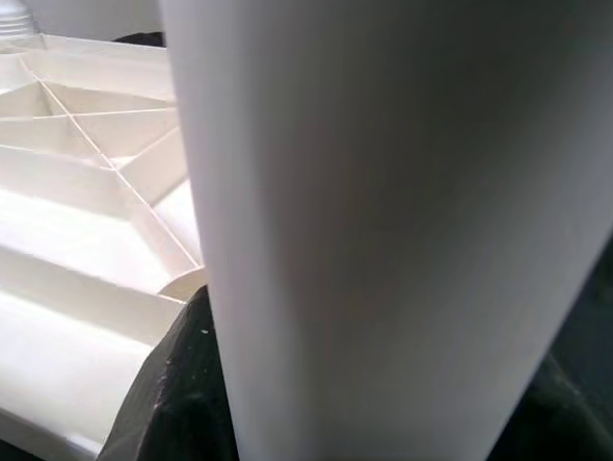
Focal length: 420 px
What's the spatial distance between the point at <608, 55> and the white leg @ <382, 216> (millimetres)?
=> around 29 mm
Measure the straight-line distance from the point at <194, 304> to the point at <449, 288>. Give it in millimetres.
=> around 41 mm
What distance separates the point at <214, 348> from the point at <521, 84> (millimetres)?
=> around 53 mm
Any idea how far the point at <552, 211> is from the point at <315, 56> (millimetres)?
=> around 35 mm
Is the point at <608, 55> less than 20 mm from the camera?
=> nope
Distance of the point at <449, 288> from the lens (millimetres)?
=> around 54 mm
